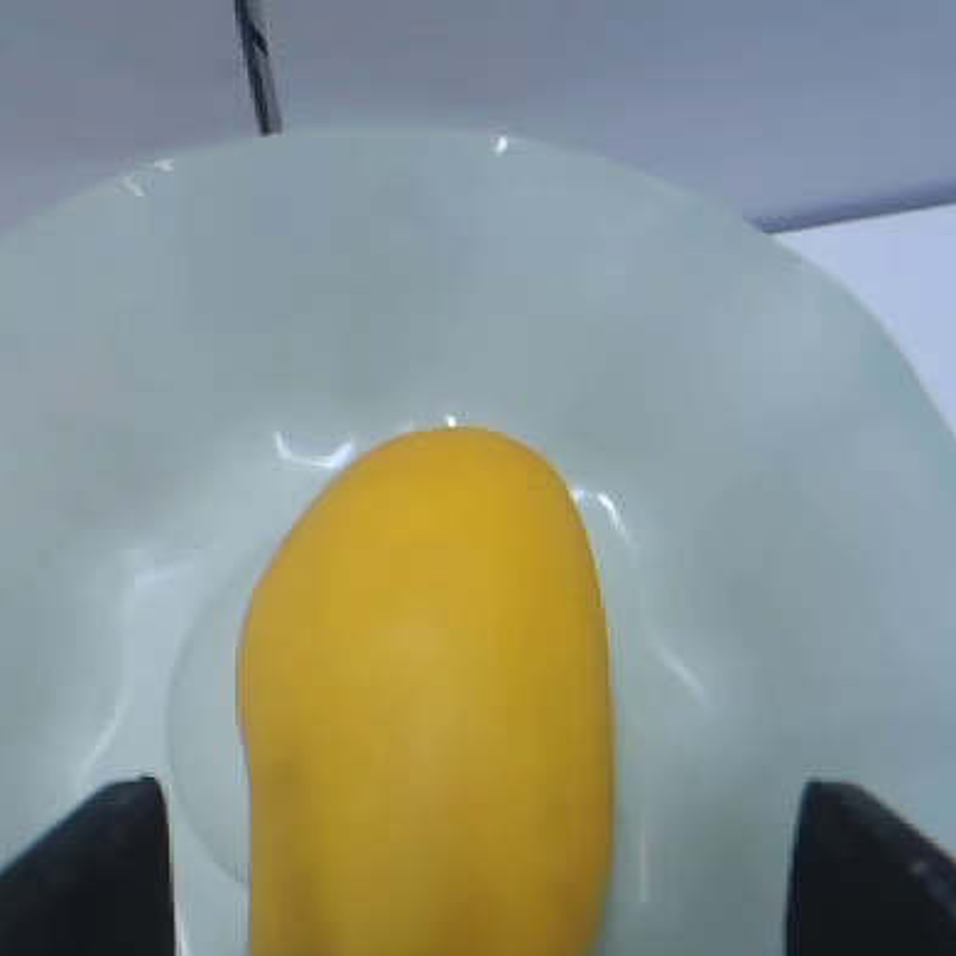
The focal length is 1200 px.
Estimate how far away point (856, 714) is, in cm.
20.9
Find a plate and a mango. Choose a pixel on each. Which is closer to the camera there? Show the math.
Plate: pixel (25, 513), depth ≈ 23.2 cm
Mango: pixel (425, 680), depth ≈ 19.0 cm
Depths: 19.0 < 23.2
Answer: mango
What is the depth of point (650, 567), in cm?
25.6
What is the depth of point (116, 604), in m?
0.25
